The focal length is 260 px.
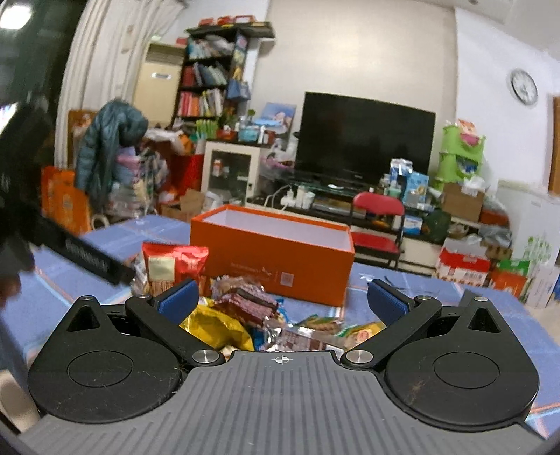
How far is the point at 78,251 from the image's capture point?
0.452ft

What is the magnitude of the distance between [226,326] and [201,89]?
246.9 cm

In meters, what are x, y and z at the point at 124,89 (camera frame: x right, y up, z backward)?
(-1.540, 1.237, -1.908)

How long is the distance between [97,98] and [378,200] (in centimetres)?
241.2

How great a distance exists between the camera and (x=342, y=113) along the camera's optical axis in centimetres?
183.2

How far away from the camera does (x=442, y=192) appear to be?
168.7 centimetres

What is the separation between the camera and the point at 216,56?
202.5cm

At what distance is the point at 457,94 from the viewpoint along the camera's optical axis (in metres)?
1.736

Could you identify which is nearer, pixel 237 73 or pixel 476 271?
pixel 476 271

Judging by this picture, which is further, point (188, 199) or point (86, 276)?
point (188, 199)

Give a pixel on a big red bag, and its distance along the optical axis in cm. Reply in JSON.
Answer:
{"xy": [172, 266], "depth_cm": 29.9}

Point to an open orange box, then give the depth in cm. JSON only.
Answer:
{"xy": [277, 259], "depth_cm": 42.5}

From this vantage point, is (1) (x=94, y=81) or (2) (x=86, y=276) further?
(1) (x=94, y=81)

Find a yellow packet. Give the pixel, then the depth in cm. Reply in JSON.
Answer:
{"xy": [217, 327], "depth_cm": 26.3}

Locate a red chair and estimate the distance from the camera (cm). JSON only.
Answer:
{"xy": [378, 204], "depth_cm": 142.9}

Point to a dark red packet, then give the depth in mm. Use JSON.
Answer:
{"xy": [245, 305], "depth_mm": 297}

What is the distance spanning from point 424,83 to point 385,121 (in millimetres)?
724

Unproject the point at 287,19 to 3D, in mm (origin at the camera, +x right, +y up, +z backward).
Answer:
(9, 2021, -2073)

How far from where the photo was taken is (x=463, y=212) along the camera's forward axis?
1.510 meters

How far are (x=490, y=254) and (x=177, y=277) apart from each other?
72.02 inches

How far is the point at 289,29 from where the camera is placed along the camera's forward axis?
2097 millimetres

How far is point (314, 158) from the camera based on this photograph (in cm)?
197.7
